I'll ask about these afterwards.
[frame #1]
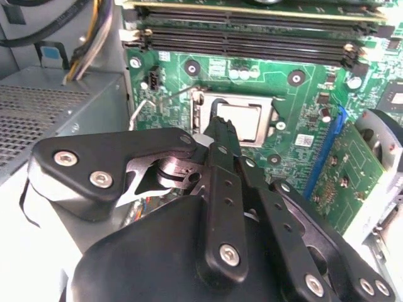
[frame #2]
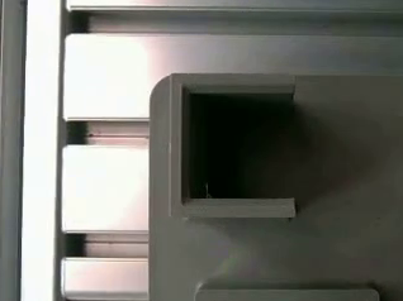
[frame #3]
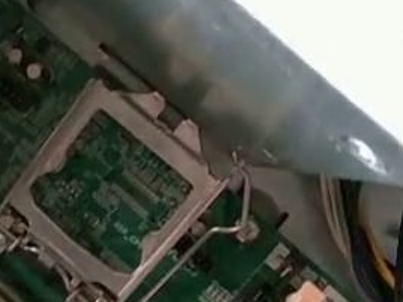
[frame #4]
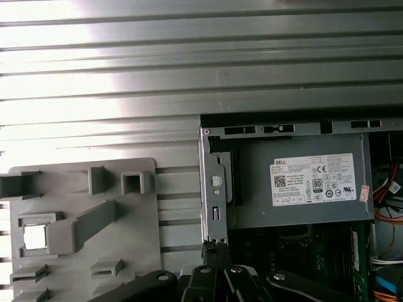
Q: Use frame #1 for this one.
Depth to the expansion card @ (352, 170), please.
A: Seen from the camera, the expansion card @ (352, 170) lies at a depth of 6.2 inches.
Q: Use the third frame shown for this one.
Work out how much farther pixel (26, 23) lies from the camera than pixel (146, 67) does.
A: Pixel (26, 23) is more remote from the camera than pixel (146, 67) by 1.3 inches.
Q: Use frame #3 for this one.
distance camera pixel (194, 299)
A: The scene depth at pixel (194, 299) is 7.7 inches.
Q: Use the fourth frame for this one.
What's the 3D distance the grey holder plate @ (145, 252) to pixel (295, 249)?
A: From the grey holder plate @ (145, 252) to pixel (295, 249) it is 8.7 inches.
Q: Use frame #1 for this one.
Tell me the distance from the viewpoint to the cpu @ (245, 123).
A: The distance from the camera to the cpu @ (245, 123) is 7.8 inches.
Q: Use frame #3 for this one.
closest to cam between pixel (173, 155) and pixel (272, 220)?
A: Between pixel (173, 155) and pixel (272, 220), the lens is nearest to pixel (173, 155).
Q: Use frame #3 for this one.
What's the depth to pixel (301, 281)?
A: From the look of it, pixel (301, 281) is 7.5 inches from the camera.
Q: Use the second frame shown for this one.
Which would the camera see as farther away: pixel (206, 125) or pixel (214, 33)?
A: Of pixel (206, 125) and pixel (214, 33), the camera is farther from pixel (214, 33).
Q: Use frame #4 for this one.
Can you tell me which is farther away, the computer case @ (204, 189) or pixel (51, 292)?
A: Given the computer case @ (204, 189) and pixel (51, 292), the farther one from the lens is pixel (51, 292).
